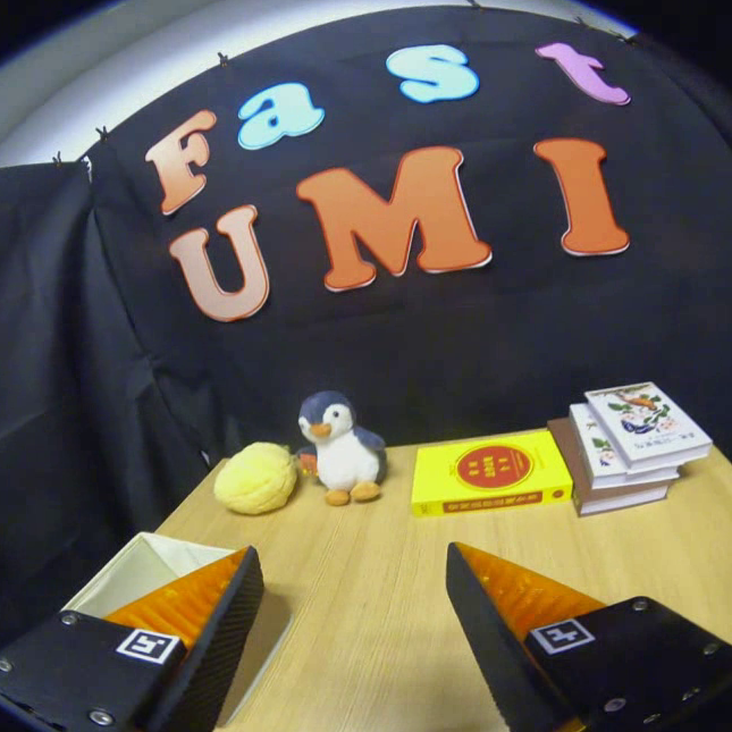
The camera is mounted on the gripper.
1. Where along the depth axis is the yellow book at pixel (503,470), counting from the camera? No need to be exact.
Maybe 56 cm.
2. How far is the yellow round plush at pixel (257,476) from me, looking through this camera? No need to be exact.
Looks like 65 cm.
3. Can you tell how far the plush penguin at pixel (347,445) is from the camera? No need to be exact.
Close to 65 cm.
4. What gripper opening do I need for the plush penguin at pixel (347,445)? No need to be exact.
It's about 12 cm across.
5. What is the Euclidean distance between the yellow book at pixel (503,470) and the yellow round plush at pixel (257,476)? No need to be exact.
About 43 cm.
